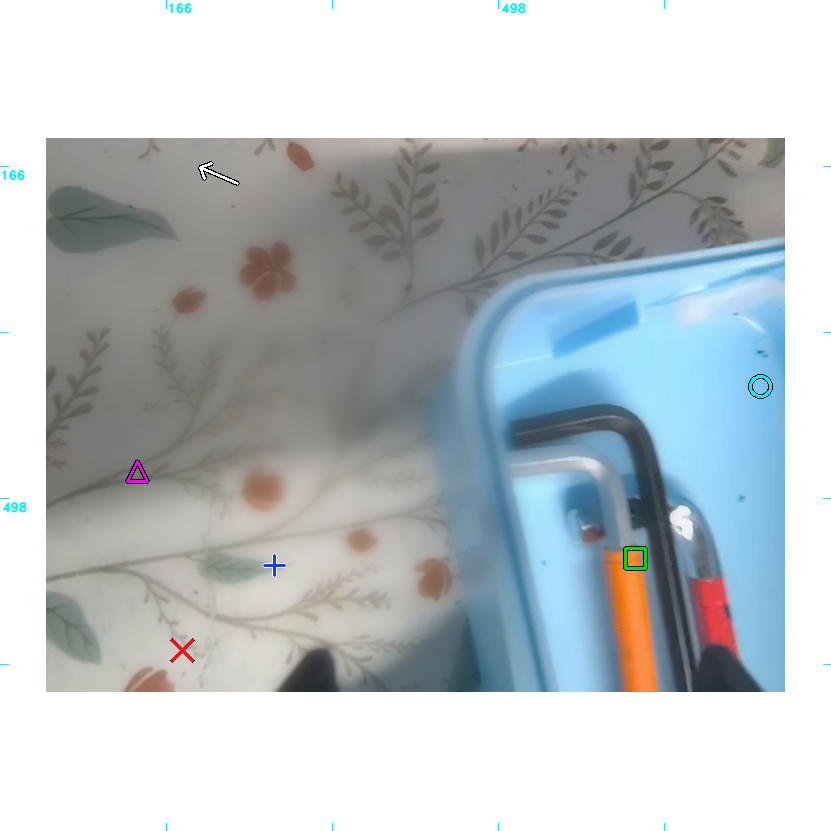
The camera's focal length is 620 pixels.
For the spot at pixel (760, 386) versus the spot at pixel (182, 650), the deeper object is the spot at pixel (760, 386).
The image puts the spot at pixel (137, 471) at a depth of 187 mm.
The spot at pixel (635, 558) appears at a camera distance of 191 mm.
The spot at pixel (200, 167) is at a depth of 195 mm.
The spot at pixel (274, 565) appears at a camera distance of 192 mm.
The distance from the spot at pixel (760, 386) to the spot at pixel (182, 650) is 207 mm.
